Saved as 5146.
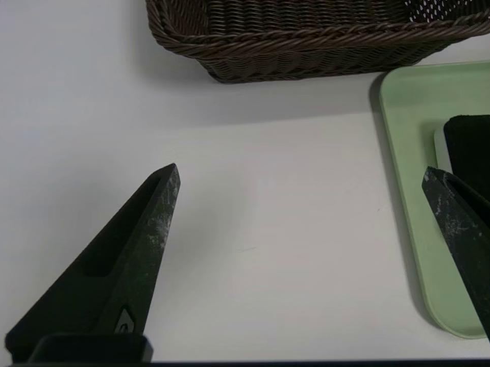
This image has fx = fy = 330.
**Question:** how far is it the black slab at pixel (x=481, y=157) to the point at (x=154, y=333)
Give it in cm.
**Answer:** 32.8

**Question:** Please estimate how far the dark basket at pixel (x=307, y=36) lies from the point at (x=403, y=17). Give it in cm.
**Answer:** 18.8

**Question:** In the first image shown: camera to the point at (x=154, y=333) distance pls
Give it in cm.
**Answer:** 28.8

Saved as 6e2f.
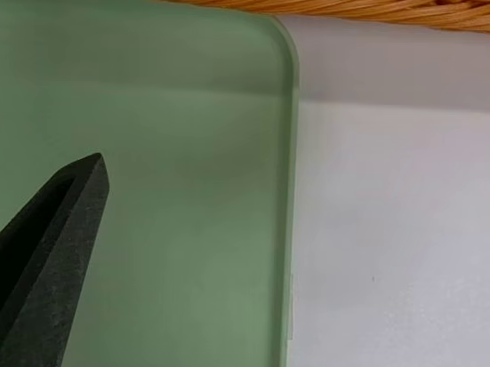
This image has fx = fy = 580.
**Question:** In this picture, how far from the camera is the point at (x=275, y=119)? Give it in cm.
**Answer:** 28.6

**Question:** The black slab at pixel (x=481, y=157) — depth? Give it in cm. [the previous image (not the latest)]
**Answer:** 27.8

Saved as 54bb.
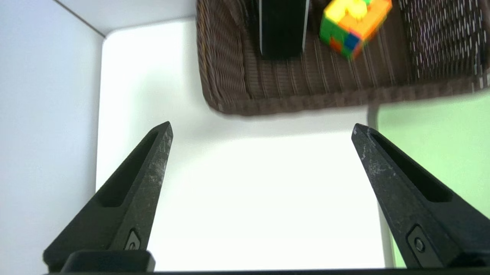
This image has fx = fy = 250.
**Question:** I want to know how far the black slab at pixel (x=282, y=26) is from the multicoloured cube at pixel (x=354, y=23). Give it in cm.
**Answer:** 8.6

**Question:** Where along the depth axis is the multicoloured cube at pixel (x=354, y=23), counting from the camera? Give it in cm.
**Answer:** 29.3

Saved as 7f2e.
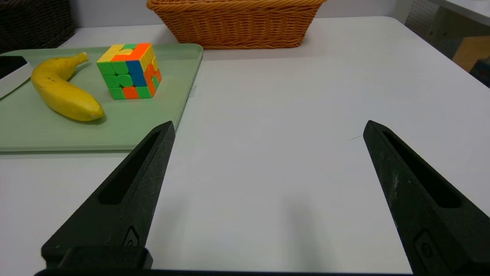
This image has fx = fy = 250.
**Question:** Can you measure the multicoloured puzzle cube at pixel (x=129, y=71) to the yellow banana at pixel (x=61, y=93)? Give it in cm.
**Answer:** 8.1

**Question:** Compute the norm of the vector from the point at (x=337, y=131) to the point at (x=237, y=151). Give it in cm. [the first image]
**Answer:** 10.6

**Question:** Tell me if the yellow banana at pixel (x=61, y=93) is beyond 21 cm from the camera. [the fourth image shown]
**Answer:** yes

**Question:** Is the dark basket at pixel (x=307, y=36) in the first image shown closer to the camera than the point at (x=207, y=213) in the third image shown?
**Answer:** yes

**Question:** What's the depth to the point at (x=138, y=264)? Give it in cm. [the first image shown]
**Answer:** 8.6

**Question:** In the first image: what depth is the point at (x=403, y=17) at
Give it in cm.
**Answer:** 36.4

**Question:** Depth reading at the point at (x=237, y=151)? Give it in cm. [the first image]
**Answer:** 33.5

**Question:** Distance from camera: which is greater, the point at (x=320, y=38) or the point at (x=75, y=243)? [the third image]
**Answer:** point at (x=320, y=38)

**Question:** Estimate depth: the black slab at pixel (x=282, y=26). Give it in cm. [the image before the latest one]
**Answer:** 31.3

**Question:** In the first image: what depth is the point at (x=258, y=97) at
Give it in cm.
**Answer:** 35.3

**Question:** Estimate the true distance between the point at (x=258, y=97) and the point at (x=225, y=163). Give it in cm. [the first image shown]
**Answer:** 8.3

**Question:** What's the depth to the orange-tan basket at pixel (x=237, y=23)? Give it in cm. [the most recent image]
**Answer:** 41.2

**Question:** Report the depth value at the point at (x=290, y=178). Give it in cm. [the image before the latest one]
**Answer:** 34.4

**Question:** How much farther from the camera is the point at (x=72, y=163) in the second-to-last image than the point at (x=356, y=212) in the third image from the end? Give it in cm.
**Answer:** 8.3

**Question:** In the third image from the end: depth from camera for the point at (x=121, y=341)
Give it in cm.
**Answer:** 26.8

